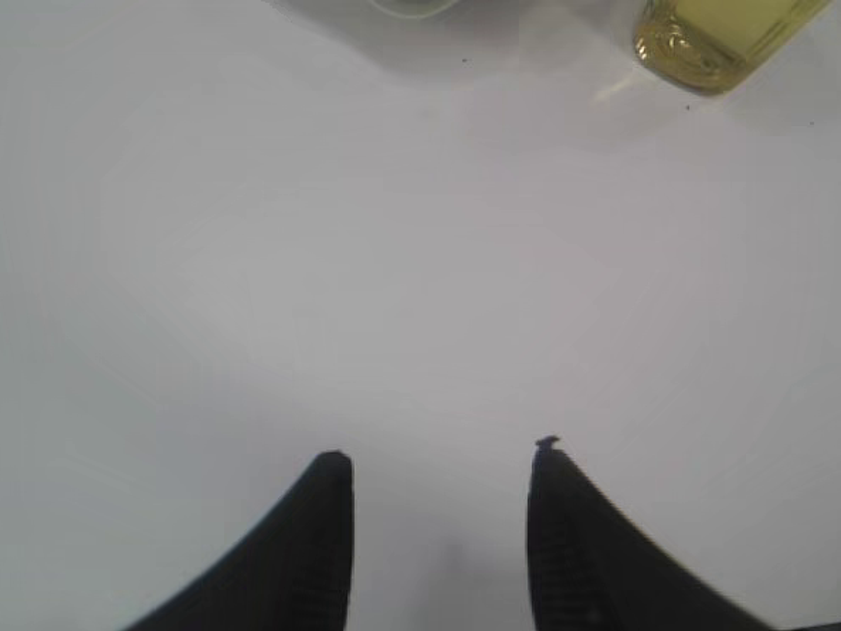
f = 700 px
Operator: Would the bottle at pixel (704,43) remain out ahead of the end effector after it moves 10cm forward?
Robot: yes
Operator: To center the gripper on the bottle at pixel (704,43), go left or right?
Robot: Measured against the claw, the bottle at pixel (704,43) lies right.
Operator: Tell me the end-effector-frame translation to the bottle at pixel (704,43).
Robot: The TCP reaches the bottle at pixel (704,43) after a tool-frame translation of 12.6cm right, 7.4cm up and 25.7cm forward.
